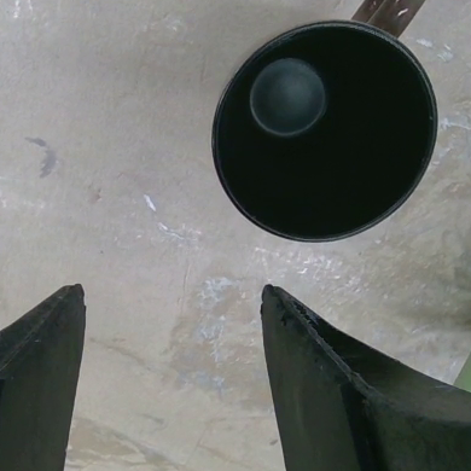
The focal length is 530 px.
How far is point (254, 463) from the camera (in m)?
0.323
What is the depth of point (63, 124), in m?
0.248
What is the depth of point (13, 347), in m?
0.097
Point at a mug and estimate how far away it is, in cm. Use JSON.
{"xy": [325, 123], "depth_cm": 22.7}
